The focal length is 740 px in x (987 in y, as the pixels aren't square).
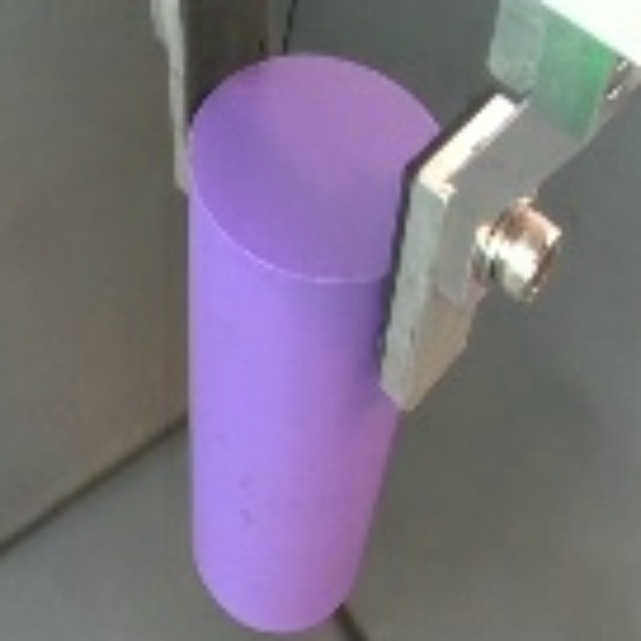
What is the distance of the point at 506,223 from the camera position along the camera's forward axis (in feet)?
0.383

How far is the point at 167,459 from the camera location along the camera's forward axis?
360 millimetres

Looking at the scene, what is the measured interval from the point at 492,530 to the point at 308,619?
0.393ft

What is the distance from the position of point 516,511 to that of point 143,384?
176 mm

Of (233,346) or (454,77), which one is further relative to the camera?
(454,77)

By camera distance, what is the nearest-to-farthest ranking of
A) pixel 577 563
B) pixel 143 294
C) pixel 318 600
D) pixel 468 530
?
pixel 318 600 < pixel 577 563 < pixel 468 530 < pixel 143 294

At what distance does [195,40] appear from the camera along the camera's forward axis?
0.480ft

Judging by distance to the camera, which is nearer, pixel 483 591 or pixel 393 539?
pixel 483 591

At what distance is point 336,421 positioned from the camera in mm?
150

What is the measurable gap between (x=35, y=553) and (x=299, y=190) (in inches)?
9.83

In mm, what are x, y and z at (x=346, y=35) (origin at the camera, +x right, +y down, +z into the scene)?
(12, -100, 359)

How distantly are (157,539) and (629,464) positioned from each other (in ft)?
0.667

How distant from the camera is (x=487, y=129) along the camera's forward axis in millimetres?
116

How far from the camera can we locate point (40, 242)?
32.2 centimetres

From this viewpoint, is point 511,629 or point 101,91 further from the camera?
point 101,91

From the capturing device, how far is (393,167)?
5.74 inches

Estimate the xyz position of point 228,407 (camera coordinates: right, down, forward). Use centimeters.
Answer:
(-1.9, 1.4, 15.4)

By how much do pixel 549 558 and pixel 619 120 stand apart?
0.421 ft

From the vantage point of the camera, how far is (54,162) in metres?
0.323

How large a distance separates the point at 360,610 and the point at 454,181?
0.767ft

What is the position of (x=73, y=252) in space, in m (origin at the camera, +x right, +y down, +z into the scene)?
(-0.112, -0.023, 0.330)

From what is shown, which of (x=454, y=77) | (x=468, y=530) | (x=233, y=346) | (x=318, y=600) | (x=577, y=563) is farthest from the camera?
(x=454, y=77)

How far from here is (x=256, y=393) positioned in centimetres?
14.7
